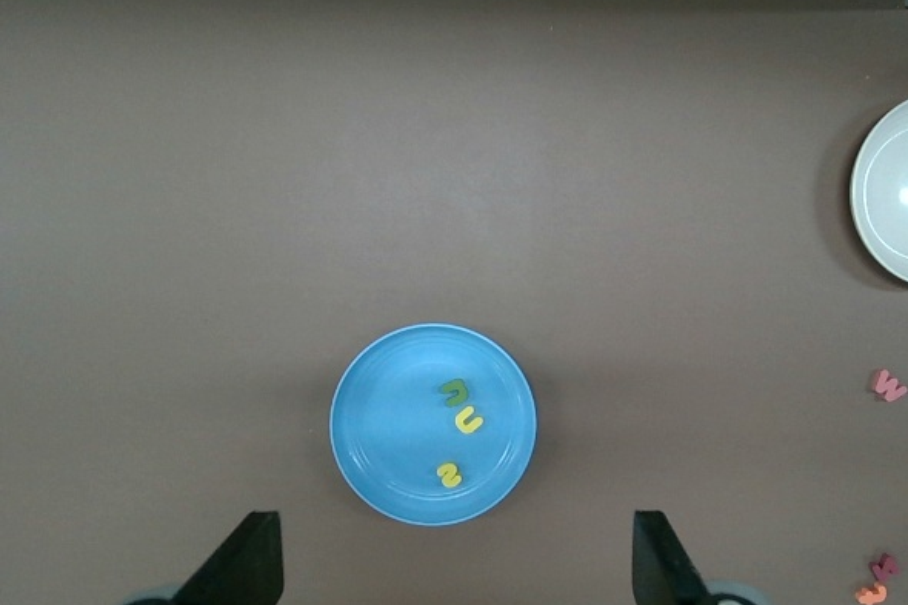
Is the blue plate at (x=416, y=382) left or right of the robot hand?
left

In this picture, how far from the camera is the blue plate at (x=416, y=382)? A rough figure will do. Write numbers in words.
fifty-nine centimetres

